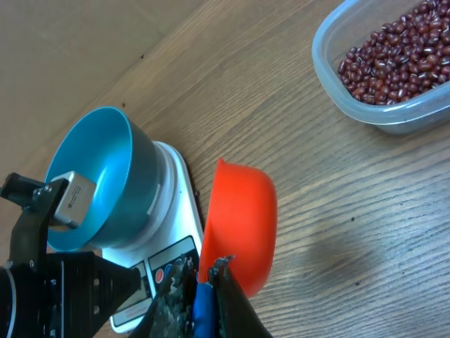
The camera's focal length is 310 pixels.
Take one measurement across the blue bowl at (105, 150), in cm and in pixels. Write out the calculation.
True size ~ 15.9 cm
Edges: (100, 108), (105, 246)
Apparent size = sqrt((105 - 100)**2 + (246 - 108)**2) = 138 px
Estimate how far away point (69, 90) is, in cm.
58.2
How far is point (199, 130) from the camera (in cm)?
40.1
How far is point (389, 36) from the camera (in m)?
0.25
